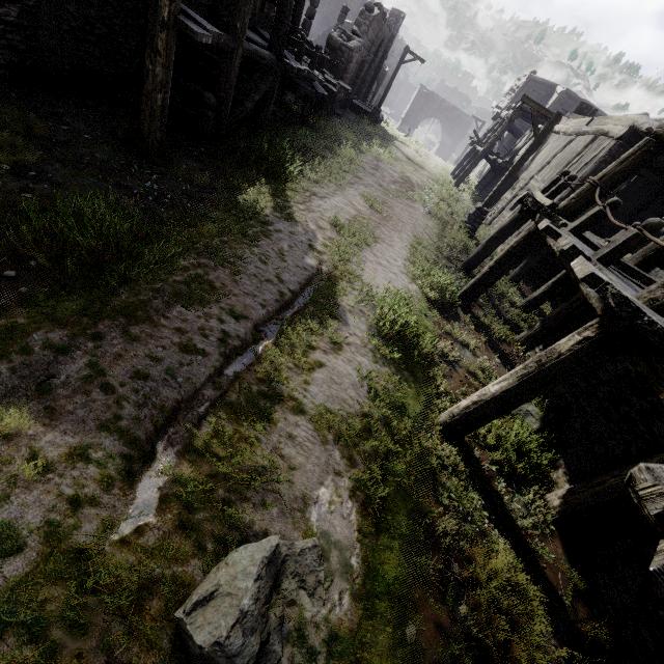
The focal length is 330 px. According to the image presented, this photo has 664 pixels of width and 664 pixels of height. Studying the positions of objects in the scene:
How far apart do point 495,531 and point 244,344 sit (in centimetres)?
403

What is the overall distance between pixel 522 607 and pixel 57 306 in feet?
19.4

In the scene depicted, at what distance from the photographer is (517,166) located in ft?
40.4

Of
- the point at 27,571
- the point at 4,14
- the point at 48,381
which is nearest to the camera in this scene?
the point at 27,571

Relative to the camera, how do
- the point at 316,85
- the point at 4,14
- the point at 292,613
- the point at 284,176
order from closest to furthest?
the point at 292,613 → the point at 4,14 → the point at 284,176 → the point at 316,85

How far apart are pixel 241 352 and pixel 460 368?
4539 mm

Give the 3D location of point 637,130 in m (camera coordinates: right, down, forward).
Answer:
(9.83, -6.49, 10.68)

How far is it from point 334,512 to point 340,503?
12 cm

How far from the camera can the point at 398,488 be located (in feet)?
12.5

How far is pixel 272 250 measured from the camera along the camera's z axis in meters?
6.05

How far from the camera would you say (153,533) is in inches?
100

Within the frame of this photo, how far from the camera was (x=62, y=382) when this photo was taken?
2967 mm

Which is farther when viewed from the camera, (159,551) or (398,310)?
(398,310)

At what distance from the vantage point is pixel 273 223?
671 centimetres

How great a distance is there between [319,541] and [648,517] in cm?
250

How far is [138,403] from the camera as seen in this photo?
10.4ft

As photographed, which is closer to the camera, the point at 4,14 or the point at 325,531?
the point at 325,531

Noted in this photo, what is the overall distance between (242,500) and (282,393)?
4.25 ft

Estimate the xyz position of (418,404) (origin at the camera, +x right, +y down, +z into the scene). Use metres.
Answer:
(1.34, 1.12, 5.15)

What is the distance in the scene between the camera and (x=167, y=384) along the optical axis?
3.43m

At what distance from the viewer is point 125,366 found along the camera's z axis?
3.32 m

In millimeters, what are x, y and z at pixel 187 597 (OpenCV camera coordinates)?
(-1040, 1906, 2387)

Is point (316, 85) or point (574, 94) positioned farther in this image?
point (574, 94)
